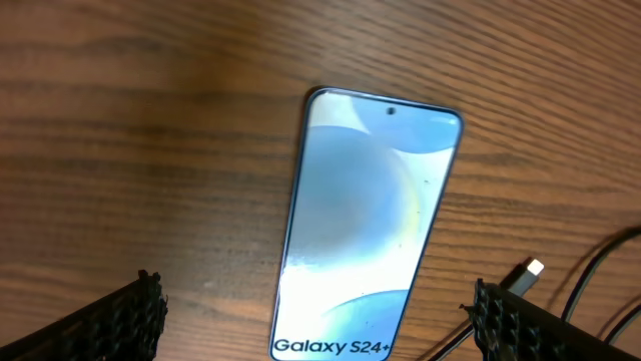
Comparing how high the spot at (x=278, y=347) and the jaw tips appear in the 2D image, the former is lower.
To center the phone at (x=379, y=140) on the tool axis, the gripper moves 28 mm to the right and 22 mm up.
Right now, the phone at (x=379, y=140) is 82 mm from the gripper tips.
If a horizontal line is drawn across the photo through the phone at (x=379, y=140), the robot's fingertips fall below it.
